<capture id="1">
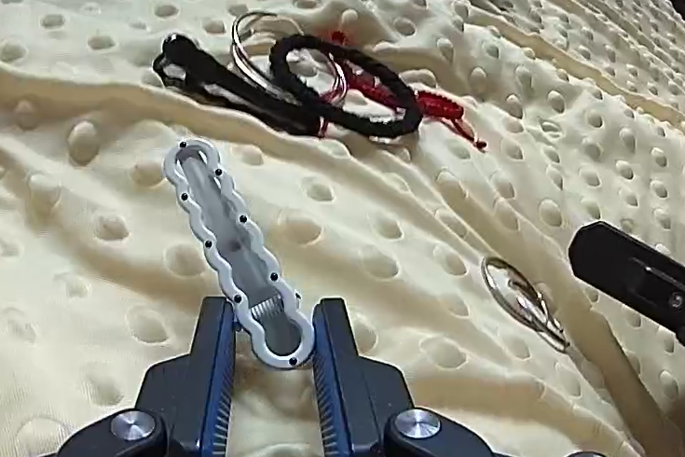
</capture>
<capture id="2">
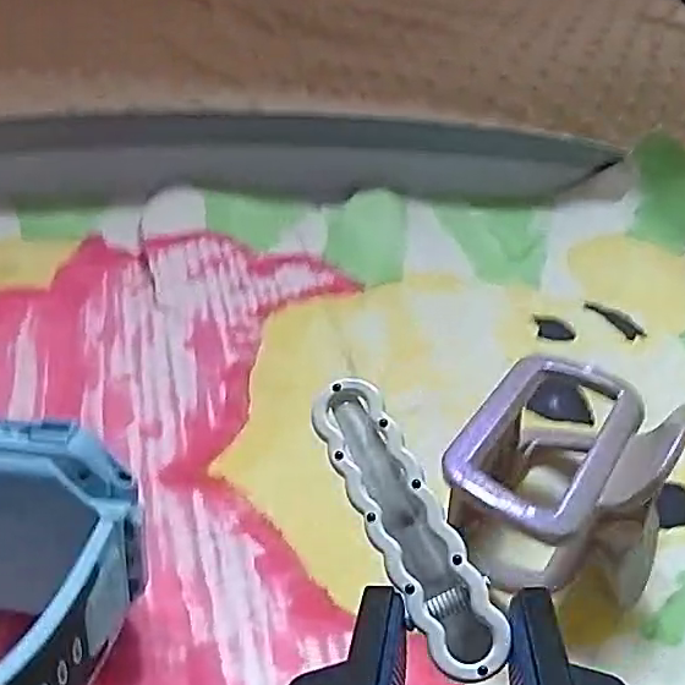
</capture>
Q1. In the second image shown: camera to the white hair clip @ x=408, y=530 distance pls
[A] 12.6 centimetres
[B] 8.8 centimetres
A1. A

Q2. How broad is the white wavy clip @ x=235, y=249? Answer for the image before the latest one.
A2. 1.3 centimetres

